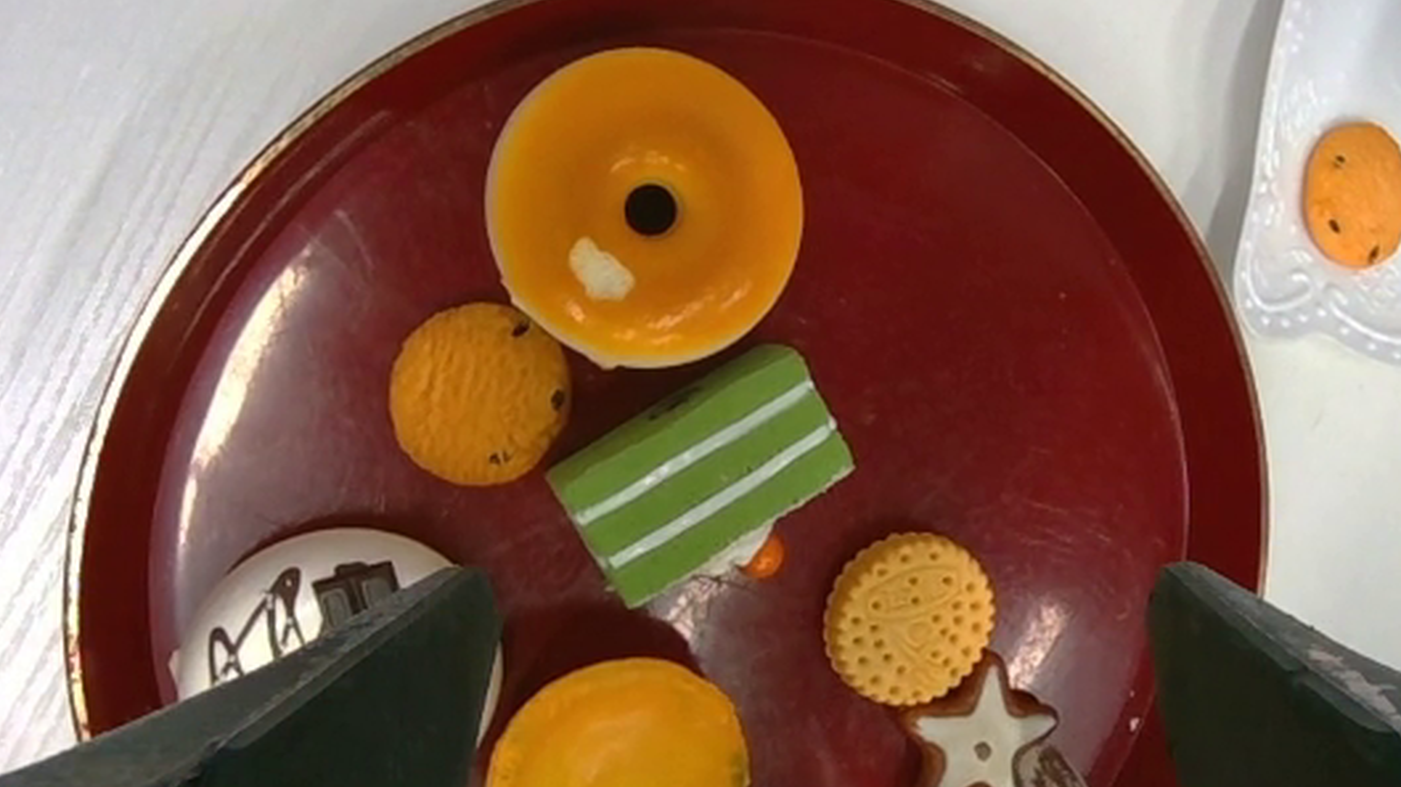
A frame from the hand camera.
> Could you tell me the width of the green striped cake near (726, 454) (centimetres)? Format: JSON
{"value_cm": 3.9}
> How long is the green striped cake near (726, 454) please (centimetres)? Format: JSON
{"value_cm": 6.5}
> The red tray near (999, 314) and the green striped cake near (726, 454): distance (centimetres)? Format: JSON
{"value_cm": 9.5}
